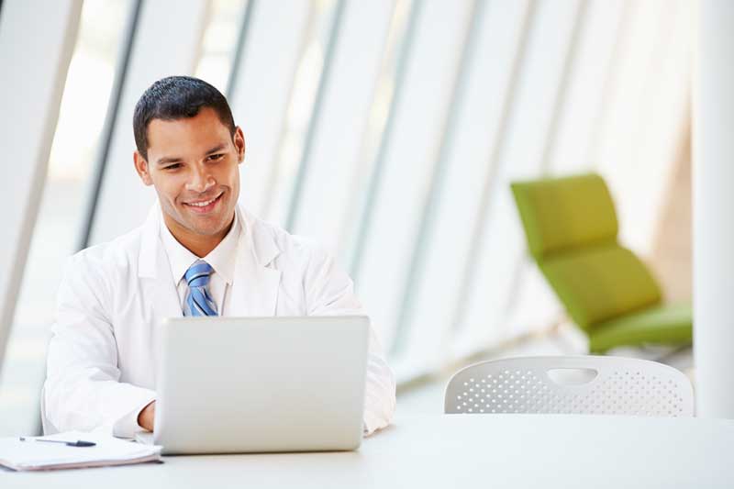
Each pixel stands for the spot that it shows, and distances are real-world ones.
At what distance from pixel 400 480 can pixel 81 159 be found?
10.3ft

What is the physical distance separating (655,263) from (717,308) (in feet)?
28.7

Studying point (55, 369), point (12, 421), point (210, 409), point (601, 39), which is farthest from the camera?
point (601, 39)

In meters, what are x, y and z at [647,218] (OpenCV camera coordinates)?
(2.28, -0.21, 14.37)

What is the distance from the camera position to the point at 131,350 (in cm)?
367

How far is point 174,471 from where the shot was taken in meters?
2.87

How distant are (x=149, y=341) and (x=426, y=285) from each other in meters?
6.41

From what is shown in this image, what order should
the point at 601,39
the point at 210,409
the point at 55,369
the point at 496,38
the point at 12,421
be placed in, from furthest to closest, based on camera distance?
the point at 601,39
the point at 496,38
the point at 12,421
the point at 55,369
the point at 210,409

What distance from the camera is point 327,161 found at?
7581 millimetres

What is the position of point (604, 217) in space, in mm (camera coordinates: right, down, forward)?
(1212, -136, 9027)

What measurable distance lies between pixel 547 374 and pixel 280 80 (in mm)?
2743

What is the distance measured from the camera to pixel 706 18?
236 inches

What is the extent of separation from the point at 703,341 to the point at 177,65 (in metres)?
2.06

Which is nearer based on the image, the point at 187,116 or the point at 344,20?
the point at 187,116

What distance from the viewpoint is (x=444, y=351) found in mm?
9885

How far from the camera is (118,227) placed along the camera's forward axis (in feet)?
19.0

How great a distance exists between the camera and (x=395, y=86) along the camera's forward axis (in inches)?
351

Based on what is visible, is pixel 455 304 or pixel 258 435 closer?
pixel 258 435

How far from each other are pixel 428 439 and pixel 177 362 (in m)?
0.62

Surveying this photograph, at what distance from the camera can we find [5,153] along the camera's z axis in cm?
469

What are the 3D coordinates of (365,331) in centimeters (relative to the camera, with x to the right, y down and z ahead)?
(0, 15, 294)

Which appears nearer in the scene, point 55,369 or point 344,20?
point 55,369

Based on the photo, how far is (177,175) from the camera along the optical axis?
3644 mm
